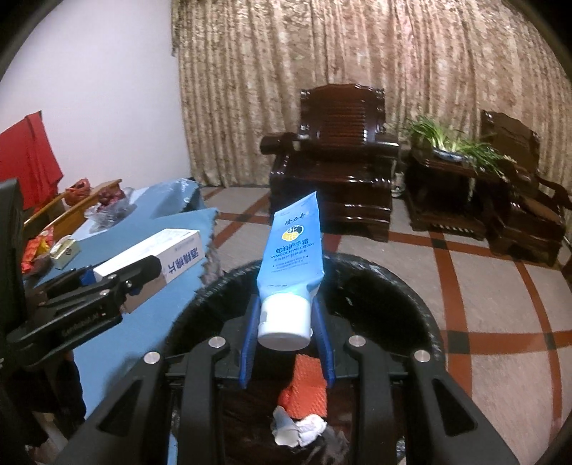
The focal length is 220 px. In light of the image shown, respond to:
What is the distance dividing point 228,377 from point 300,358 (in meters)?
0.40

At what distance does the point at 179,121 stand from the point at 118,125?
2.917 ft

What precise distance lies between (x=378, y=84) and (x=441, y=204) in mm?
1119

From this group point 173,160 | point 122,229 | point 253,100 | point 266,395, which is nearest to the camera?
point 266,395

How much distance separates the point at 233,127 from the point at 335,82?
46.43 inches

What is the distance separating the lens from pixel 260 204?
6.235 ft

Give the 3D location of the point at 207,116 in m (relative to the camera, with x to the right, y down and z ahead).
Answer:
(-0.900, -1.455, 2.101)

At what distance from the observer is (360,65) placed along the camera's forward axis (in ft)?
4.35

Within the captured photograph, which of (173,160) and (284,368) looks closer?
(284,368)

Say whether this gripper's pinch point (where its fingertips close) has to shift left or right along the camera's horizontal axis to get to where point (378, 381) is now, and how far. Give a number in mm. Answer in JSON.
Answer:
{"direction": "right", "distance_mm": 28}

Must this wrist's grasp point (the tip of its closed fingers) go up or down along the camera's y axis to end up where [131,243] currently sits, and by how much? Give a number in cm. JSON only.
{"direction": "up", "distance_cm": 3.7}

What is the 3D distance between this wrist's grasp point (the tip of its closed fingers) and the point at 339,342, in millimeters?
53

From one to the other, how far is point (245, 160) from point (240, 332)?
95.18 inches

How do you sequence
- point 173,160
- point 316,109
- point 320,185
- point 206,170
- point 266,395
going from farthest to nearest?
point 206,170 → point 173,160 → point 316,109 → point 320,185 → point 266,395

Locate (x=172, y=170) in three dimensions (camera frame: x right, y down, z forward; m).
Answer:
(-1.344, -0.873, 2.252)

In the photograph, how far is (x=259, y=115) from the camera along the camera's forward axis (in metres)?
1.95

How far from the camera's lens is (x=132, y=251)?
0.17 meters

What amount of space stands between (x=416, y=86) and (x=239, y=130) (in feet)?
5.88

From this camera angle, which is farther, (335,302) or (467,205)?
(467,205)

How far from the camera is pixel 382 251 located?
3.851ft

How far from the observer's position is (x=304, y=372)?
1.274 ft

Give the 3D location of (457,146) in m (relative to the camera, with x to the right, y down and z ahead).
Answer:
(1.124, -0.640, 1.008)

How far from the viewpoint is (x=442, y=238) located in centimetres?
120.7

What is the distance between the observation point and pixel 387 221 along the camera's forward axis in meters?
1.19

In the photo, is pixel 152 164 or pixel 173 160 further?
pixel 173 160

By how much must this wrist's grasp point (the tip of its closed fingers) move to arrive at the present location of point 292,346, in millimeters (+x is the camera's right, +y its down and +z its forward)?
(2, 18, -21)

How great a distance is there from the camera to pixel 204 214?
58.7 centimetres
